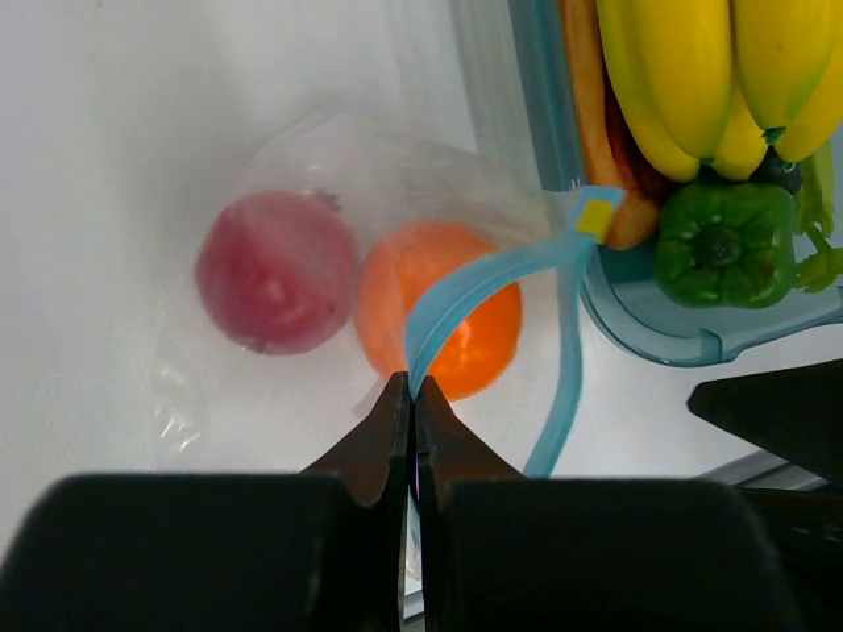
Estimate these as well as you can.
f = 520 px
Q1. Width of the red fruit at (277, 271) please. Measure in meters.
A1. 0.077 meters

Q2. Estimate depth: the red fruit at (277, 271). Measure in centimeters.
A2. 23.4 centimeters

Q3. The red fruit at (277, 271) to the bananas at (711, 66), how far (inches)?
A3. 8.2 inches

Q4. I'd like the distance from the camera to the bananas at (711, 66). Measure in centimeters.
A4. 21.5 centimeters

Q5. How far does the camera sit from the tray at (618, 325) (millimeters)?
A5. 263 millimeters

